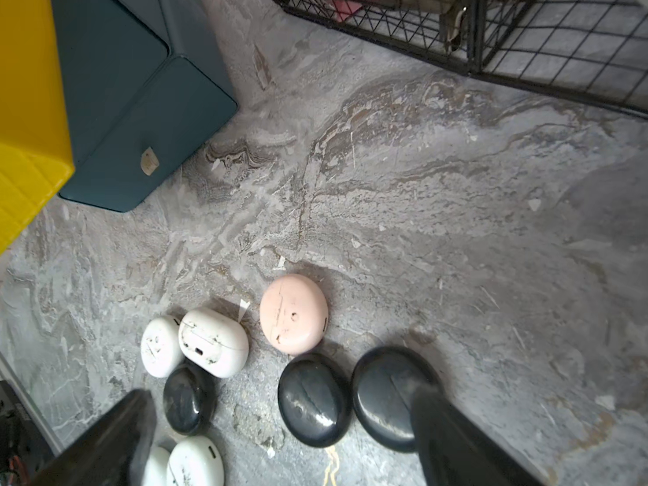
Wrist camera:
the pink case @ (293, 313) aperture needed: 5 centimetres
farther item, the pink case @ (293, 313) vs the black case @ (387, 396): The pink case
